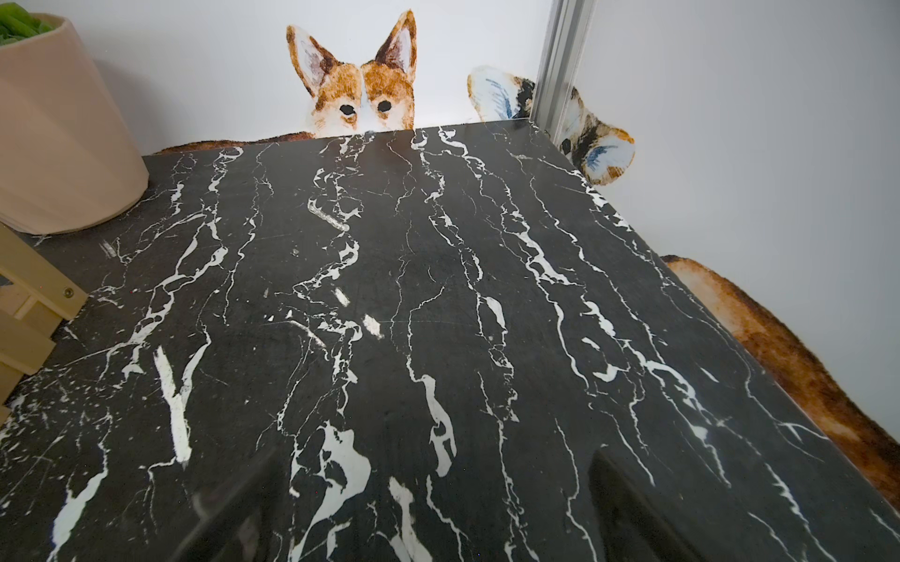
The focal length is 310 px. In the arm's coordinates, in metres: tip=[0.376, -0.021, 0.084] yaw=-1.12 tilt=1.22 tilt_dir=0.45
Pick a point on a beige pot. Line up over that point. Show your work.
Beige pot: pixel (73, 170)
Where the gripper would land: (438, 513)
Error right in the picture ≈ -0.287 m
Error up in the picture ≈ 0.198 m
Picture right, in the arm's axes = (cos(yaw), sin(yaw)) = (cos(-1.12), sin(-1.12)) = (0.436, -0.900)
Picture up, in the arm's axes = (-sin(yaw), cos(yaw)) = (0.900, 0.436)
Move = error right × picture right + error up × picture up = -0.287 × (0.436, -0.900) + 0.198 × (0.900, 0.436) = (0.053, 0.345) m
New position = tip + move = (0.376, -0.021) + (0.053, 0.345) = (0.429, 0.324) m
Distance to move = √(0.053² + 0.345²) = 0.349 m
Already lined up (within 0.02 m)? 0.349 ≥ 0.02, so no
